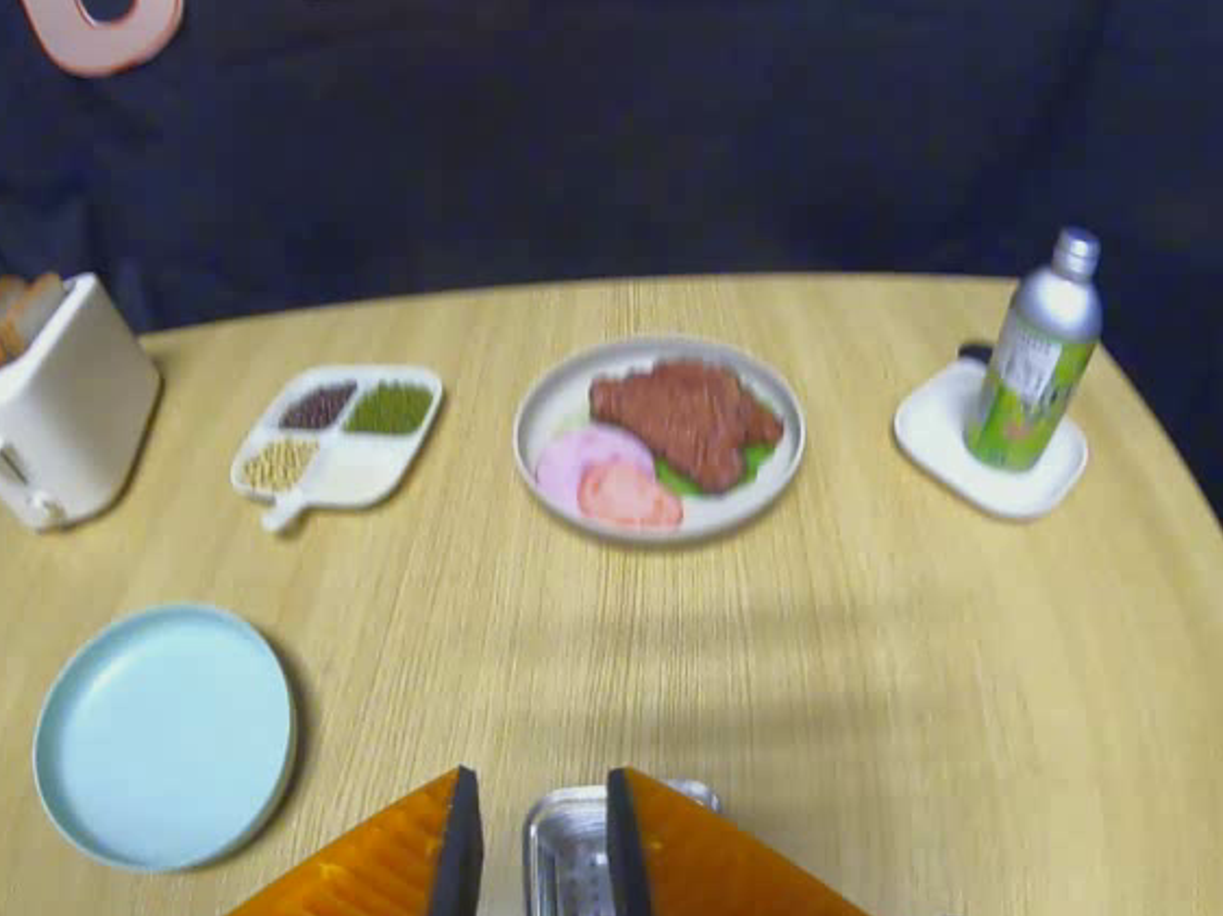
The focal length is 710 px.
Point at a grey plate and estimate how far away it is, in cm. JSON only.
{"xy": [660, 438], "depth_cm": 47.5}
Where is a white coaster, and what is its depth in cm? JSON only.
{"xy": [954, 444], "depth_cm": 45.3}
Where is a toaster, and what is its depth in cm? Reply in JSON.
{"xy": [51, 403], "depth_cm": 47.7}
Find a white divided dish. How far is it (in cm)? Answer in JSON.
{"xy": [338, 438], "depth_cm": 55.3}
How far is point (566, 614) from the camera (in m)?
0.415
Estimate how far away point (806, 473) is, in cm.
46.5
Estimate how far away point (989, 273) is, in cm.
65.0
